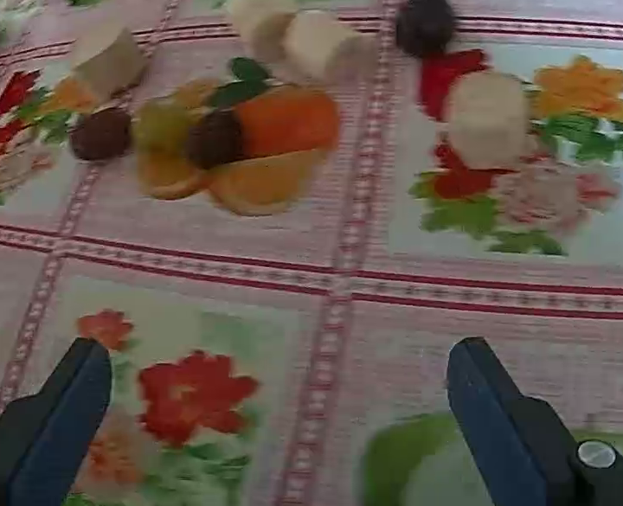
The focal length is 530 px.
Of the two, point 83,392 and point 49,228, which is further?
point 49,228

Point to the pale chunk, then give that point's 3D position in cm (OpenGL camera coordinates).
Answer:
(487, 111), at (5.9, 4.6, -16.5)

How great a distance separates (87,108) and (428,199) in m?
0.174

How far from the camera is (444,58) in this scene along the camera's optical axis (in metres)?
0.205

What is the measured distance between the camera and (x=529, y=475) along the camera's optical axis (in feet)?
0.244

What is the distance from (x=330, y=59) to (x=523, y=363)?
12.9cm

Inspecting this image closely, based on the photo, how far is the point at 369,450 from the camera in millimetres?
149

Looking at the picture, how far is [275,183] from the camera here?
0.198m

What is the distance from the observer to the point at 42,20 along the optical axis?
0.978 feet

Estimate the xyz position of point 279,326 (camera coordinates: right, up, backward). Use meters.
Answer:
(-0.010, -0.024, -0.173)

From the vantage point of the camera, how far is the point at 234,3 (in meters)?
0.217

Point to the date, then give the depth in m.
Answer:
[102,137], 0.213 m

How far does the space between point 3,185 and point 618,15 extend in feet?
1.001

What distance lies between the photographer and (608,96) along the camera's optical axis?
17.8 centimetres

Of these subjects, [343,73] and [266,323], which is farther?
[343,73]

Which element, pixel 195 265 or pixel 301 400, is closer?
pixel 301 400

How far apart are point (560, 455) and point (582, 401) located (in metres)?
0.076

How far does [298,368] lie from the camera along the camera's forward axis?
0.542 feet

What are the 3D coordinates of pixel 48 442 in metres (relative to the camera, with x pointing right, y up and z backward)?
(-0.043, -0.033, -0.078)
